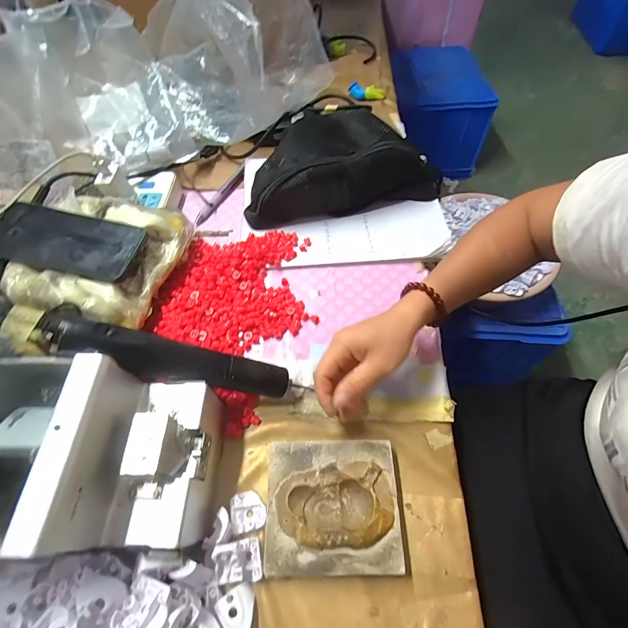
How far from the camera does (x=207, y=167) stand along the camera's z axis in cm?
61.1

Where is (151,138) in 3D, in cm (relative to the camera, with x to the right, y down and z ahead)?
(-25.9, -27.9, 54.7)

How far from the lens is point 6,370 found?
0.858ft

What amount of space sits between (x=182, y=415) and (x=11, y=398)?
125 mm

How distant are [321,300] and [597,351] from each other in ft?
4.20

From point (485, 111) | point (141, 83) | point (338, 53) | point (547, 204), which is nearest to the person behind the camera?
point (547, 204)

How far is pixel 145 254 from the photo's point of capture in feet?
1.38

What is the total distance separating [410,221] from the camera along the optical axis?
1.649ft

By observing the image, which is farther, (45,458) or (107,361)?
(107,361)

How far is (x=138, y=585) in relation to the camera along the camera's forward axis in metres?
0.25

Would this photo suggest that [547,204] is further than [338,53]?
No

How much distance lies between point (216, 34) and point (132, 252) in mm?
337

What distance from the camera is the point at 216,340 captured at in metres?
0.40

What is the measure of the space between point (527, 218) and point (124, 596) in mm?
481

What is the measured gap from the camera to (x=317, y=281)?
45.2cm

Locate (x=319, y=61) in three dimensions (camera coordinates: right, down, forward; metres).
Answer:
(0.009, -0.452, 0.613)

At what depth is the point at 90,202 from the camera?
0.42 metres

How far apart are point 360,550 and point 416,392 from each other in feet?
0.52

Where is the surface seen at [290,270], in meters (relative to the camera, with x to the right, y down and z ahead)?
(-0.031, -0.058, 0.461)

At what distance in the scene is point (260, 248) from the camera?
0.46 metres

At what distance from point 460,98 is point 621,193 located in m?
1.45

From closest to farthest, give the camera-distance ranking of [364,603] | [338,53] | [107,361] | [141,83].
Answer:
[107,361] < [364,603] < [141,83] < [338,53]

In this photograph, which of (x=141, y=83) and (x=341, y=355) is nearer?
(x=341, y=355)
